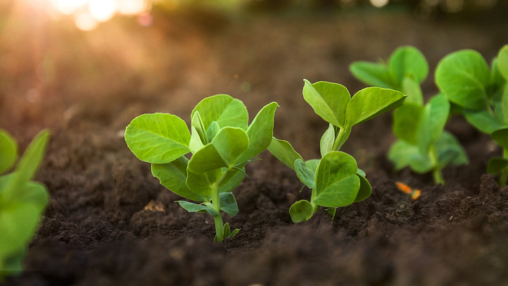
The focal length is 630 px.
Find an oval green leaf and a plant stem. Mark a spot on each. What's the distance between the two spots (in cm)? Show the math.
Oval green leaf: pixel (157, 137), depth: about 22.9 cm
Plant stem: pixel (218, 210), depth: about 23.0 cm
Offset in the image plane: about 3.5 cm
Depth offset = 23.0 - 22.9 = 0.1 cm
Distance = sqrt(offset in the image plane^2 + depth offset^2) = sqrt(3.5^2 + 0.1^2) = 3.5 cm
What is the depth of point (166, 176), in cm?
23.3
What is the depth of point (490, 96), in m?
0.29
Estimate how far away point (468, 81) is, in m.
0.28
